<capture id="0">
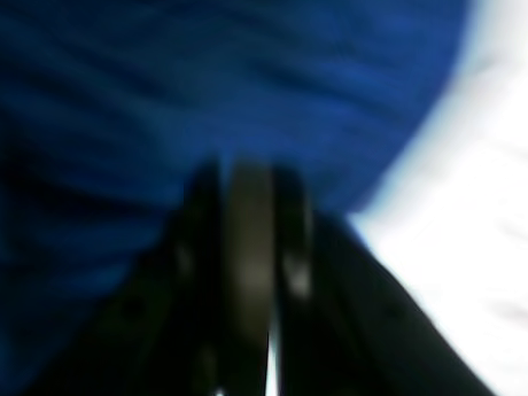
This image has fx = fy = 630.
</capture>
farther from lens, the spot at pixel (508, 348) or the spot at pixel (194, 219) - the spot at pixel (508, 348)
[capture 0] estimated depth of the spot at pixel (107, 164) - 18.1 centimeters
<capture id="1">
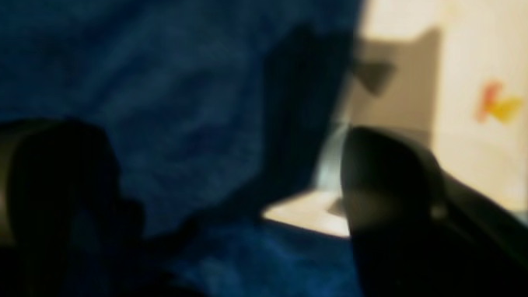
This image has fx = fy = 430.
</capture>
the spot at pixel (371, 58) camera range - 10.5 centimeters
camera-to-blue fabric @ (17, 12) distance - 8.7 centimeters
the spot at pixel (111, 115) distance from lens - 9.2 centimeters
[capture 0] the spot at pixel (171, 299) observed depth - 8.1 centimeters
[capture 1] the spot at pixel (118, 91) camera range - 9.1 centimeters
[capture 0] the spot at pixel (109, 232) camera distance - 18.4 centimeters
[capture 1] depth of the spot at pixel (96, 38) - 8.8 centimeters
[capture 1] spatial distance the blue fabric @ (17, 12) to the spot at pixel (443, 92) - 9.6 centimeters
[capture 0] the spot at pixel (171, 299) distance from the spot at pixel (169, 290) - 0.2 centimeters
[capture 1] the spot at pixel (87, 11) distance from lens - 8.8 centimeters
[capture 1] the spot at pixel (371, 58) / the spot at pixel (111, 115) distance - 6.1 centimeters
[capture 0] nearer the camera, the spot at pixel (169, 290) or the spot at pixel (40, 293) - the spot at pixel (169, 290)
